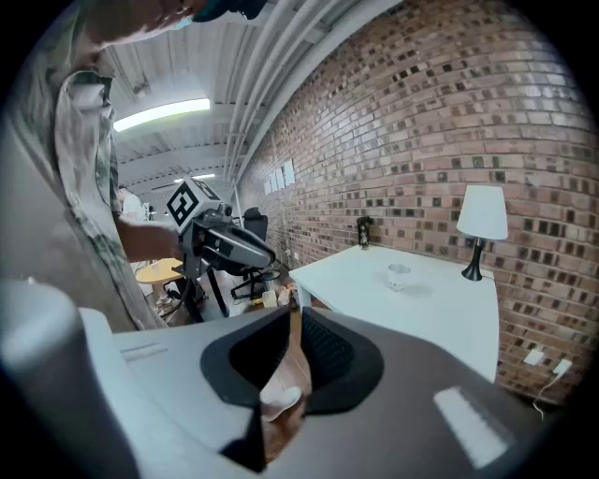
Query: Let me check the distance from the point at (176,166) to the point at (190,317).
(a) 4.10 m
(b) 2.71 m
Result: (a)
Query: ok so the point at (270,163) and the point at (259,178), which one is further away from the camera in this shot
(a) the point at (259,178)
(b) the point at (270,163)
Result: (a)
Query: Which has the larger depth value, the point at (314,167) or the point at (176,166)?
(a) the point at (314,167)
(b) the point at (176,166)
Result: (b)
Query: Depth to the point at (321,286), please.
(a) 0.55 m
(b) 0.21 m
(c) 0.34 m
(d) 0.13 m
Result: (a)
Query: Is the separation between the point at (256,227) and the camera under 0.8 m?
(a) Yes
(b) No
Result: (b)
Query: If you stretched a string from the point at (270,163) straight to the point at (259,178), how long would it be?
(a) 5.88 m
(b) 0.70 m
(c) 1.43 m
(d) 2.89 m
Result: (b)
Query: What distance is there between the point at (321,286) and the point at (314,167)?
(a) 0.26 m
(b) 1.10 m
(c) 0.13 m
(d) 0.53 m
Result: (b)
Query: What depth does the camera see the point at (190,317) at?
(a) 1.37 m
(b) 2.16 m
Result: (a)
